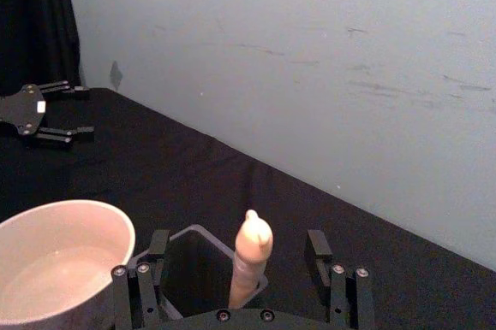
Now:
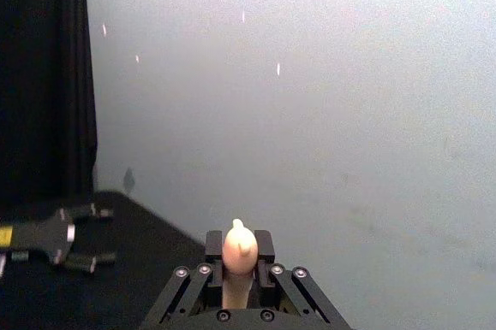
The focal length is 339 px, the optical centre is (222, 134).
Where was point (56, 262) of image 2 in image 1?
[25, 133]
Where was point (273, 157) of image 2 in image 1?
[267, 20]
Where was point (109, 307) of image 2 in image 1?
[99, 187]
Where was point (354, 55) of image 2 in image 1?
out of view
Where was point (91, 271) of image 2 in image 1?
[66, 141]
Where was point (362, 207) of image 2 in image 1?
[368, 63]
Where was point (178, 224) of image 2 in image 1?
[170, 113]
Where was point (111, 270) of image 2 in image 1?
[100, 156]
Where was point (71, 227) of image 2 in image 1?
[41, 102]
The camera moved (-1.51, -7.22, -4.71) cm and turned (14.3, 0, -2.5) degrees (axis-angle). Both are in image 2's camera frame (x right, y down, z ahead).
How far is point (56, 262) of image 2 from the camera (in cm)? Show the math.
Match in image 1: (25, 133)
Lens distortion: small
With the camera's turn undone = (25, 133) rotated by (-14.3, 0, 2.5) degrees = (18, 210)
Disparity in y = 210 − 262 = -52 px
Pixels from centre = 210 − 134 = 76 px
Depth = (focal length × move down − pixels from centre × move ahead) ÷ disparity = (339 × (-7.22) − 76 × (-4.71)) ÷ (-52) = (-2447.58 − (-357.96)) ÷ (-52) = -2089.62 ÷ (-52) = 40.2 cm
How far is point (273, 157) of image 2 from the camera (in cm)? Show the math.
Match in image 1: (267, 20)
Lens distortion: small
With the camera's turn undone = (267, 20) rotated by (-14.3, 0, 2.5) degrees = (268, 110)
Disparity in y = 110 − 157 = -47 px
Pixels from centre = 110 − 134 = -24 px
Depth = (focal length × move down − pixels from centre × move ahead) ÷ disparity = (339 × (-7.22) − (-24) × (-4.71)) ÷ (-47) = (-2447.58 − 113.04) ÷ (-47) = -2560.62 ÷ (-47) = 54.5 cm
